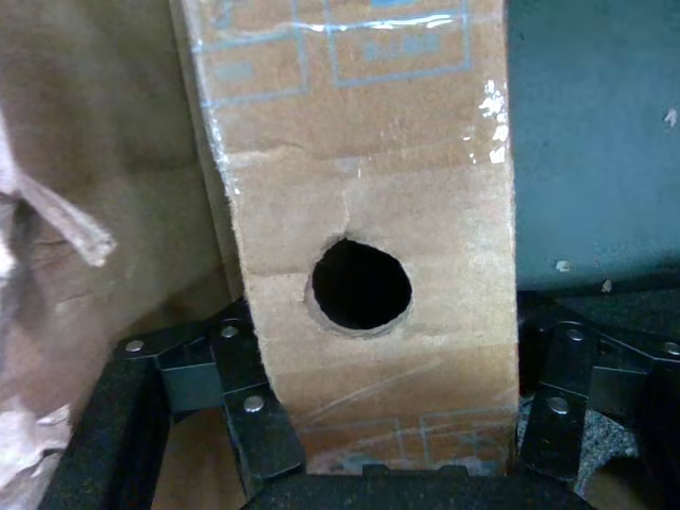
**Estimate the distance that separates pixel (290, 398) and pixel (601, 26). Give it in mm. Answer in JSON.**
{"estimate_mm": 178}

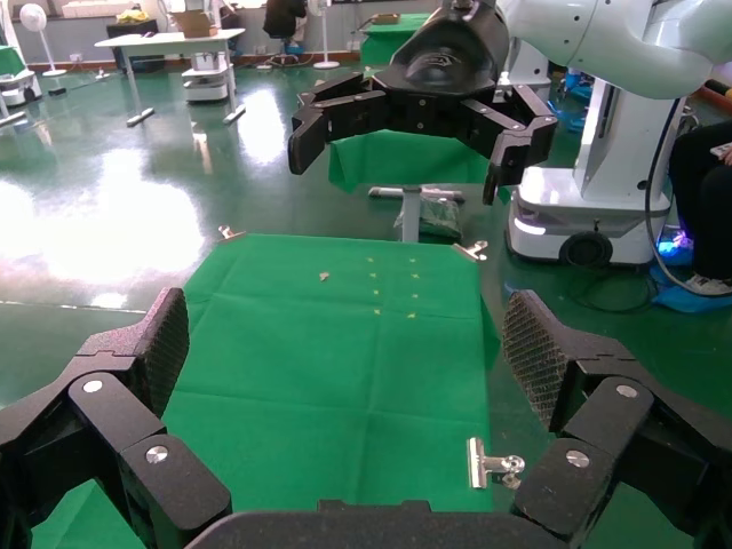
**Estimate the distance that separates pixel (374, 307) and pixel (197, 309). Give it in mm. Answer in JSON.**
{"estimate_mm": 314}

